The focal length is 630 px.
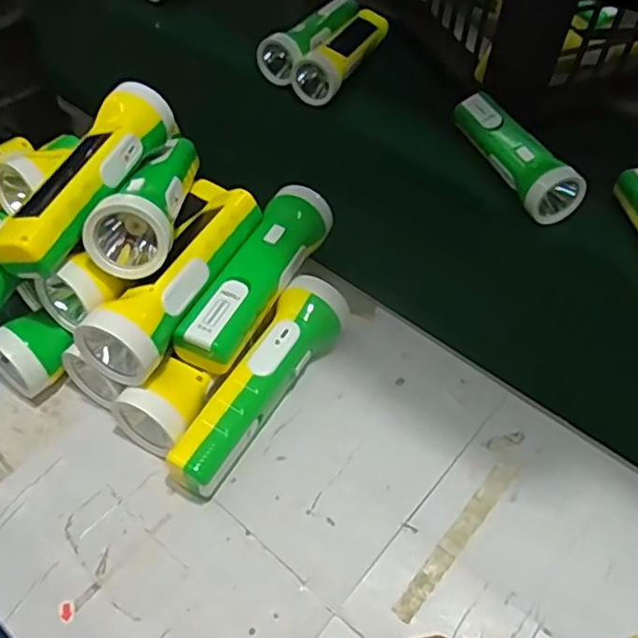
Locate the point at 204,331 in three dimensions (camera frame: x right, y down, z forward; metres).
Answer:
(-0.074, 0.008, 0.406)

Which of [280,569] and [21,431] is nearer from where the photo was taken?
[280,569]

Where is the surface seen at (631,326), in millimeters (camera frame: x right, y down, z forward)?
(268, 6, 541)

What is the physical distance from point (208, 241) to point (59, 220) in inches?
3.77

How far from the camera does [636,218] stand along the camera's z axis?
0.569 m

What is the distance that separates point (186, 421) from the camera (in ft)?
1.326

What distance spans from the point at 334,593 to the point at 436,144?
542mm

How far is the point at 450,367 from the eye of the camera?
0.475 m

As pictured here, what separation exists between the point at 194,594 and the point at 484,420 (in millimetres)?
225

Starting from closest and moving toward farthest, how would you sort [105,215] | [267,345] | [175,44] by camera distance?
[105,215] → [267,345] → [175,44]

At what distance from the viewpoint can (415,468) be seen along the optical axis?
42.3cm

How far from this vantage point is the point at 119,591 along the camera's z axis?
0.377 m

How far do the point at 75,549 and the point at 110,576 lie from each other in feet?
0.095

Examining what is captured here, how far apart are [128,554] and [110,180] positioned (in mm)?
244

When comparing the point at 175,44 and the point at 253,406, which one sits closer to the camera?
the point at 253,406

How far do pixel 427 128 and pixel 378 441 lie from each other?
18.04 inches

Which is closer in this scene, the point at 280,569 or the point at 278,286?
the point at 280,569

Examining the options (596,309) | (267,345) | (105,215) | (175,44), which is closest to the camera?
(105,215)

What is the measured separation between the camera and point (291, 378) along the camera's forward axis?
17.45 inches

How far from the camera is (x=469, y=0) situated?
2.174 ft

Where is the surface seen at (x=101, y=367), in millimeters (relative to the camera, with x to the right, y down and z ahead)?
(-137, 30, 394)

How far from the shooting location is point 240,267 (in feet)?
1.457

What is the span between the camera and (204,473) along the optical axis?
15.21 inches
